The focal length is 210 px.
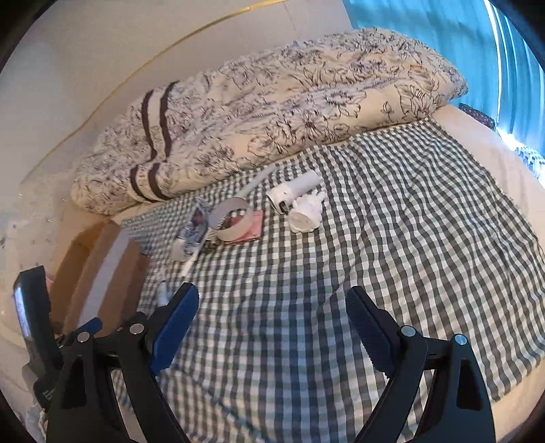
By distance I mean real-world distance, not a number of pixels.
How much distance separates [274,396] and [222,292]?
0.173 metres

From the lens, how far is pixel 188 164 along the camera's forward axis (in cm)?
52.7

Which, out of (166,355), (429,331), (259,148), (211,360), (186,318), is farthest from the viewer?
(259,148)

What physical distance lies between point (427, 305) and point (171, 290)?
396 mm

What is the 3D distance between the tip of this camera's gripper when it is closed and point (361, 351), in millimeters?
143

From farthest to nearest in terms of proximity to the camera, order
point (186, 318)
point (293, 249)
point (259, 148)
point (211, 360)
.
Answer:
point (259, 148), point (293, 249), point (211, 360), point (186, 318)

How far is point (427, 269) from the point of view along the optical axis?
0.204 meters

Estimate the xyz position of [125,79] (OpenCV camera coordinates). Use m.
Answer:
(-0.988, -1.006, 0.880)

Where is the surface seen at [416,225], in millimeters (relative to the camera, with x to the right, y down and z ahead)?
(202, -5, 246)

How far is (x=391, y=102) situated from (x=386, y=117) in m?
0.042

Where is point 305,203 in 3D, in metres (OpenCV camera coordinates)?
(0.050, -0.038, 0.314)

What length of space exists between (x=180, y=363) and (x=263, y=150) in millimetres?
464

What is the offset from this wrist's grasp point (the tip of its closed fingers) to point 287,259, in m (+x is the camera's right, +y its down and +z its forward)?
(0.020, 0.008, 0.176)

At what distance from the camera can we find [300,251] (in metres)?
0.307

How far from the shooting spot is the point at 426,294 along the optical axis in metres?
0.188

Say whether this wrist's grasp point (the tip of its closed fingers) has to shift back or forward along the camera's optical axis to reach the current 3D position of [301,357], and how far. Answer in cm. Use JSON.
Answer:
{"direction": "forward", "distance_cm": 7.6}

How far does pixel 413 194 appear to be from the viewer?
27.7 centimetres

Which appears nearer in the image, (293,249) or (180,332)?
(180,332)

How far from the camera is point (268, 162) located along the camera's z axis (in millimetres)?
495

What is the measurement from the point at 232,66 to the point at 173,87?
288 millimetres

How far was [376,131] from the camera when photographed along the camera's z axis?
1.356 feet

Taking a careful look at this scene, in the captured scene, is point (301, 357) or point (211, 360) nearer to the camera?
point (301, 357)

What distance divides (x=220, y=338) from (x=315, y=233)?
0.685 ft

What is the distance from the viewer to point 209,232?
399mm

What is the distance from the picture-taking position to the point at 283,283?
28.0 cm

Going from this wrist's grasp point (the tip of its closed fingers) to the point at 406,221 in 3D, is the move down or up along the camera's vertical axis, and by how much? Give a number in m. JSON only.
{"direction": "up", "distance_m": 0.048}

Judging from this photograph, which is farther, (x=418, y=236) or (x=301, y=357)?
(x=418, y=236)
